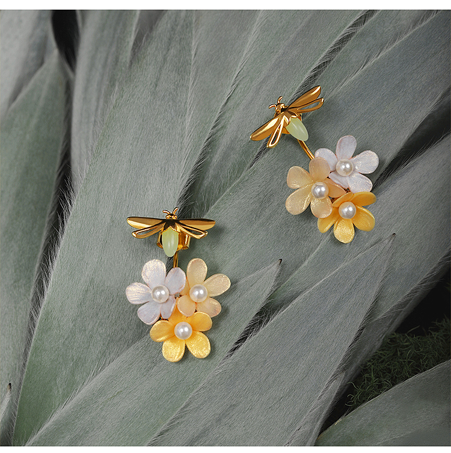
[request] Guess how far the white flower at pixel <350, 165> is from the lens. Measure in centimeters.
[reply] 11.2
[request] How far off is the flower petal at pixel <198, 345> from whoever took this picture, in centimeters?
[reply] 10.9
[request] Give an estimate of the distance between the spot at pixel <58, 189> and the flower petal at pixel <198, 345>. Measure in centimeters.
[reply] 4.7
